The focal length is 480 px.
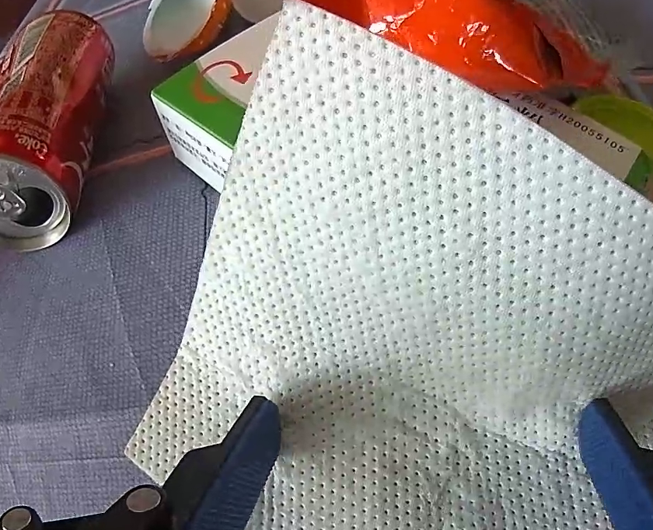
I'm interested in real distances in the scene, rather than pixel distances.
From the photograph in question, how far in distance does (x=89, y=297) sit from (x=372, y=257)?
11.0 centimetres

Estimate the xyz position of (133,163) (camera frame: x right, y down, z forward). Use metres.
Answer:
(-0.080, -0.041, 0.182)

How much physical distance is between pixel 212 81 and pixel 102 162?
74 mm

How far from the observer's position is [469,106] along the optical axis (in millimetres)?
78

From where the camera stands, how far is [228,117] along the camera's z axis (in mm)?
135

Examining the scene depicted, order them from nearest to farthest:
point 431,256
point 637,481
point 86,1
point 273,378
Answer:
1. point 637,481
2. point 431,256
3. point 273,378
4. point 86,1

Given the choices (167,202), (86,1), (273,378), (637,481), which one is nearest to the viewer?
(637,481)

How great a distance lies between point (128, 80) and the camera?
213 mm

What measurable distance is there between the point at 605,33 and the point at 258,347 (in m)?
0.21

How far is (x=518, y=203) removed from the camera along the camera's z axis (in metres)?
0.08

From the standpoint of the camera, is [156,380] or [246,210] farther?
[156,380]

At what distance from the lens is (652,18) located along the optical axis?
0.634 feet

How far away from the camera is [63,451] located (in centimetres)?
12.9

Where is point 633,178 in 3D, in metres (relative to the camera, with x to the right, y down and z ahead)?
(0.081, -0.025, 0.108)

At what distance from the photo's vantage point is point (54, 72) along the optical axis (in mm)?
153

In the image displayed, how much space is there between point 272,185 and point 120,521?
0.07 metres

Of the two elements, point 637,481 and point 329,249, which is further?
point 329,249

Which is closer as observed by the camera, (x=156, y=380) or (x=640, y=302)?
(x=640, y=302)

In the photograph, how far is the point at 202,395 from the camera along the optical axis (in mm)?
127

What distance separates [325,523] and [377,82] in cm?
10.1

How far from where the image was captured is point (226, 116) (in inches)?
5.35

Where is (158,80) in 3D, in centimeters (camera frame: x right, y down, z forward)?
(-8.3, -8.7, 20.8)

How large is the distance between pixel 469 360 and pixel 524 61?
2.92 inches
